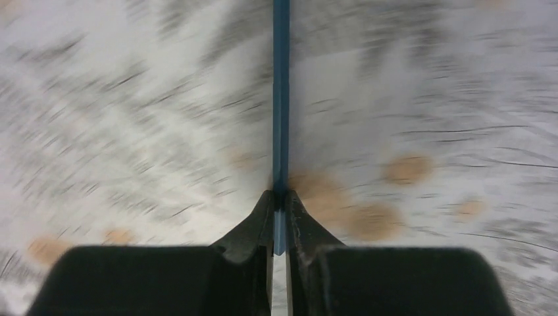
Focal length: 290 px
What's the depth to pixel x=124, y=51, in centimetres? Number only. 12
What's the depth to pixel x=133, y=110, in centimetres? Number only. 13
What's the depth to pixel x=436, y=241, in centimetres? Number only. 17
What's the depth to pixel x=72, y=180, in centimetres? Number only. 16
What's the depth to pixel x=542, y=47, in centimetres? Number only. 10
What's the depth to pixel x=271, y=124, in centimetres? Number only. 13
